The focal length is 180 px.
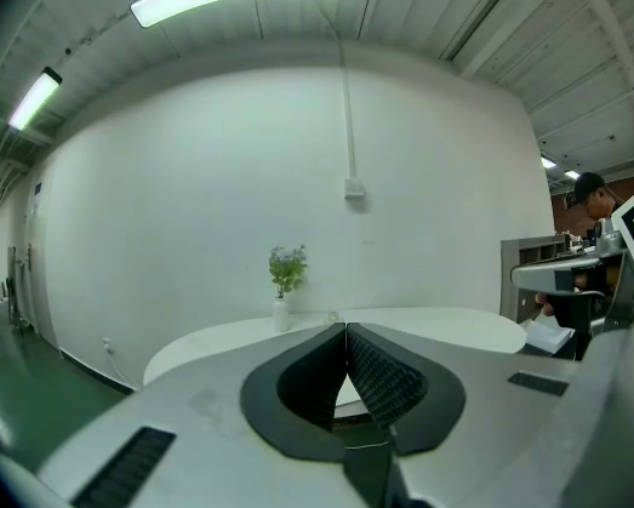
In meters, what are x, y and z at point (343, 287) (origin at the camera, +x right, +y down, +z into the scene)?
(0.120, 0.157, 0.831)

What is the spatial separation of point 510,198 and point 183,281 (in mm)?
2059

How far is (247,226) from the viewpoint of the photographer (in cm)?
81.9

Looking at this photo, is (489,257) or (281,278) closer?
(281,278)

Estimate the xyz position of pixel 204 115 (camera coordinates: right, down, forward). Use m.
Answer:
(-0.665, -0.753, 0.799)

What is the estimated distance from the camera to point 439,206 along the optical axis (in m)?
0.82

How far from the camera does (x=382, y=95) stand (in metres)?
0.80

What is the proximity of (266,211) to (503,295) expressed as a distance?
1.49 m

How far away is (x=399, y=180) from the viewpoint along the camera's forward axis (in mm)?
817

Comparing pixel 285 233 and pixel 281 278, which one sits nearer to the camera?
pixel 281 278

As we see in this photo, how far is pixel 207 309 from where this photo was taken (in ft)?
2.72

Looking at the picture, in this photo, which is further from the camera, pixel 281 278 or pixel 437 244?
pixel 437 244

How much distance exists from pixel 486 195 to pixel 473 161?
0.773ft

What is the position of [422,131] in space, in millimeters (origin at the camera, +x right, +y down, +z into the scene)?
(596, -704, 808)

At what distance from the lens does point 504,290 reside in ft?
2.65

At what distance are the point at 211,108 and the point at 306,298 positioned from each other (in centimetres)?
116.1

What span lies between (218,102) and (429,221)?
1356 millimetres

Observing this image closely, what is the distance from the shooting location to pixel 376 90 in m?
0.80

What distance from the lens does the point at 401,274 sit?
32.72 inches

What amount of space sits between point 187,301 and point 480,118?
2.19 meters

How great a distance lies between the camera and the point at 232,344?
55.3cm
